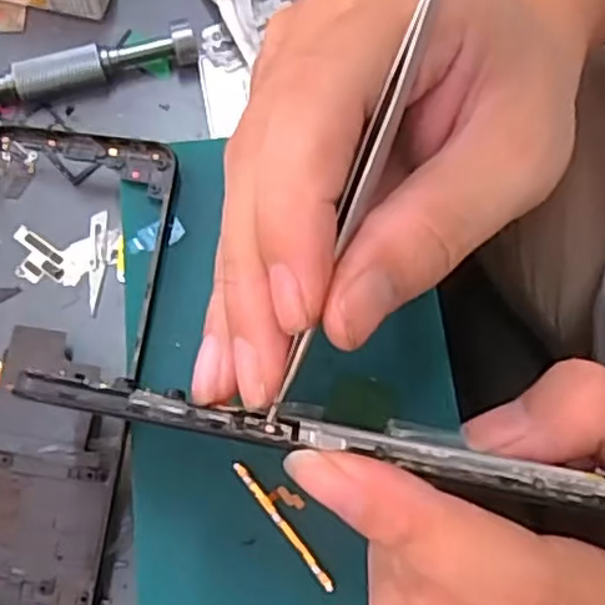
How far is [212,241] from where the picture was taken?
26.8 centimetres

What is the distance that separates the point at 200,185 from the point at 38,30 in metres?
0.108

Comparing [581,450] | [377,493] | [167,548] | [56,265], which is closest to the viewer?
[377,493]

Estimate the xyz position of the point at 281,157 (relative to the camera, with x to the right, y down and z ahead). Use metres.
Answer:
(-0.005, -0.031, 0.159)

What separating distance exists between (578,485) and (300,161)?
9.8 centimetres

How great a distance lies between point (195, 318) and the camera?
26.0cm

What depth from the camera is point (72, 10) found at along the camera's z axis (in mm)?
298

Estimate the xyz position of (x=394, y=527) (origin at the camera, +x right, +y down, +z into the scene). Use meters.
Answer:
(0.019, 0.048, 0.170)

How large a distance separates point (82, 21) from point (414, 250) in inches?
8.05

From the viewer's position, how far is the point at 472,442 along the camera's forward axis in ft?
0.713

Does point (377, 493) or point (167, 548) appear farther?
point (167, 548)

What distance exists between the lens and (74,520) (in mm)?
244

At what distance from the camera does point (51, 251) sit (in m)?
0.278

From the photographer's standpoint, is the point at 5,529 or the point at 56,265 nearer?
the point at 5,529

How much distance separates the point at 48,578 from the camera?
23.9cm

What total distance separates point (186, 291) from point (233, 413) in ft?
0.299

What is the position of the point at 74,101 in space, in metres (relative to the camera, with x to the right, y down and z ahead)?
(-0.092, -0.081, 0.292)

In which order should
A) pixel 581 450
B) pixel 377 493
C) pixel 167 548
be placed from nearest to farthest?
1. pixel 377 493
2. pixel 581 450
3. pixel 167 548

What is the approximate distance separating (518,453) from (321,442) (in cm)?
6.2

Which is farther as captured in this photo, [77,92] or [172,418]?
[77,92]

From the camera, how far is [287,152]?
0.520 feet

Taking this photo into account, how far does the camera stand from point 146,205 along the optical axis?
0.264 meters
